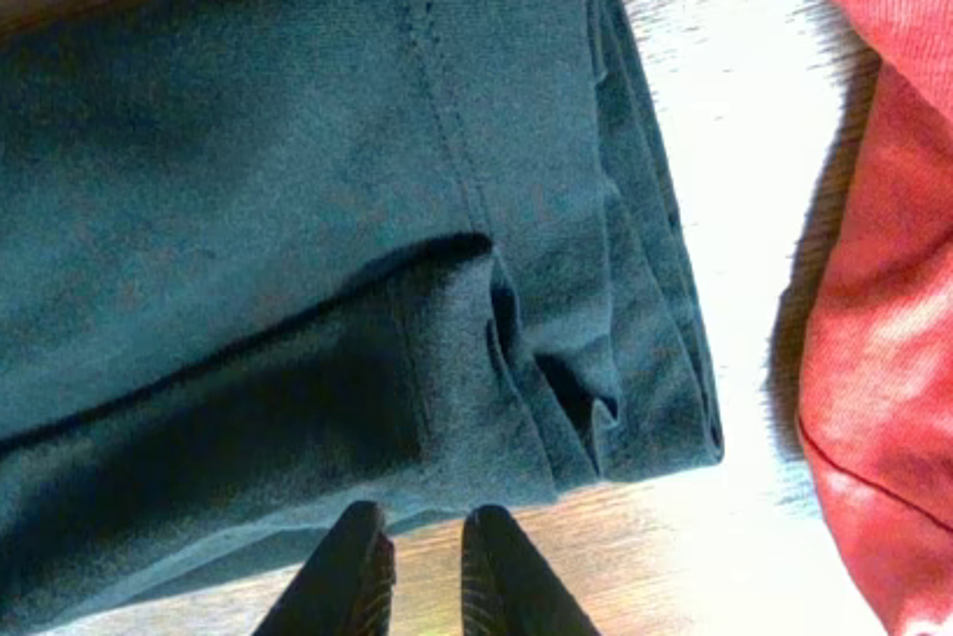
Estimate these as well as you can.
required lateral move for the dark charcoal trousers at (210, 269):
Left.
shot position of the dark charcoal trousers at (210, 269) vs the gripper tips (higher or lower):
Higher.
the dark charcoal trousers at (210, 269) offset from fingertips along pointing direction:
63 millimetres.
